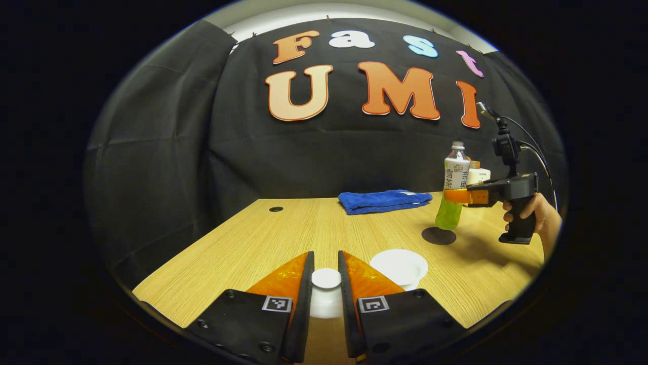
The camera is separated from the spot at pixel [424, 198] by fifty centimetres.
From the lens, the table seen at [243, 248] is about thirty centimetres away.
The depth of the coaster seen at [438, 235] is thirty centimetres.
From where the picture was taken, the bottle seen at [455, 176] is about twenty-three centimetres away.
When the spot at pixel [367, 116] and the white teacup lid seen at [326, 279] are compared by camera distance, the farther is the spot at pixel [367, 116].
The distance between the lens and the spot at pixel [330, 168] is sixty-three centimetres.
